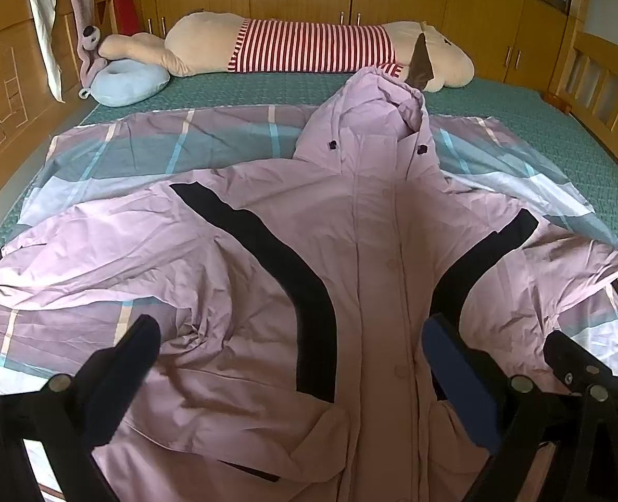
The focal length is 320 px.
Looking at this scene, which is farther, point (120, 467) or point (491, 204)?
point (491, 204)

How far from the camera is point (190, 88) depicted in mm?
823

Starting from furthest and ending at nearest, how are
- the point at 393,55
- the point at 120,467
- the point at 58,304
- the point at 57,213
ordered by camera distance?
the point at 393,55 → the point at 57,213 → the point at 58,304 → the point at 120,467

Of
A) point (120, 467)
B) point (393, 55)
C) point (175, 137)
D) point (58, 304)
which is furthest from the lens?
point (393, 55)

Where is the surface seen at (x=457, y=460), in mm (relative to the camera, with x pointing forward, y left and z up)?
(242, -149, -209)

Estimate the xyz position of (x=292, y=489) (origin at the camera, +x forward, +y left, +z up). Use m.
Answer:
(0.223, 0.010, -0.210)

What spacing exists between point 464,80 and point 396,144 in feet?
2.211

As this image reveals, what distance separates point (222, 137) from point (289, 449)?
23.63 inches

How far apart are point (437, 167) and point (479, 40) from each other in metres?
0.989

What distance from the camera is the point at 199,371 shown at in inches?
11.11

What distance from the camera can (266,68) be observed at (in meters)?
0.890

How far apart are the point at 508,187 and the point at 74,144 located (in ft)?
3.319

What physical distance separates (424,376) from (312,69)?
93.4 cm

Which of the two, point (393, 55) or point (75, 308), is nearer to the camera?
point (75, 308)

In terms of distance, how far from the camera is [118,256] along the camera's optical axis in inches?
15.58

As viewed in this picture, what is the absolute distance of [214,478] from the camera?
0.217 meters

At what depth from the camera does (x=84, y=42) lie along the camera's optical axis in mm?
600

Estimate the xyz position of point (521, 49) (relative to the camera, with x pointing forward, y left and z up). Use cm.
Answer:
(98.7, -98.0, 87.3)

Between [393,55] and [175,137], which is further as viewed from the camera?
[393,55]

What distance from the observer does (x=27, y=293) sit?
339mm

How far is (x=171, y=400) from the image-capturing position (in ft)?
0.822

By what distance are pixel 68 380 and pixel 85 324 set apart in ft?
1.221

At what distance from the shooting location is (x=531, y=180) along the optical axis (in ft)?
1.975
